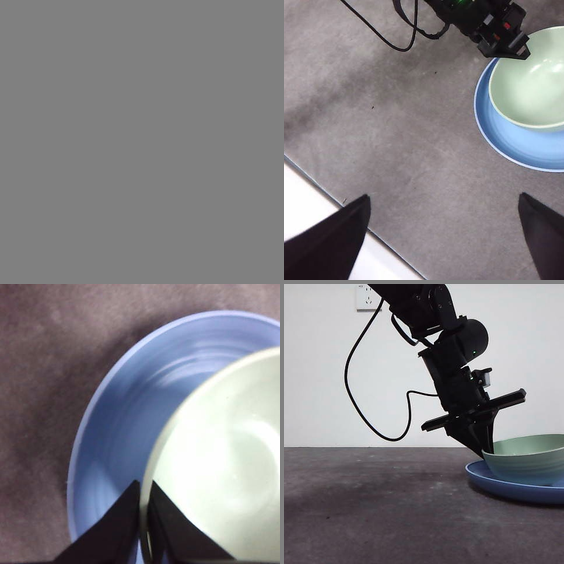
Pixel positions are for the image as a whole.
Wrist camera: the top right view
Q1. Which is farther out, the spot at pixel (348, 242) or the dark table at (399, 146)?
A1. Probably the dark table at (399, 146).

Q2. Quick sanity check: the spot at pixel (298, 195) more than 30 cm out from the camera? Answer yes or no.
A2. Yes.

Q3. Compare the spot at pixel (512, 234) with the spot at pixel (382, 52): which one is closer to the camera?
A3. Looks like the spot at pixel (512, 234).

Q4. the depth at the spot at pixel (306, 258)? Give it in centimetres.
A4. Looks like 8 cm.

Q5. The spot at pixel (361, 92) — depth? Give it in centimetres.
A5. Depth: 47 cm.

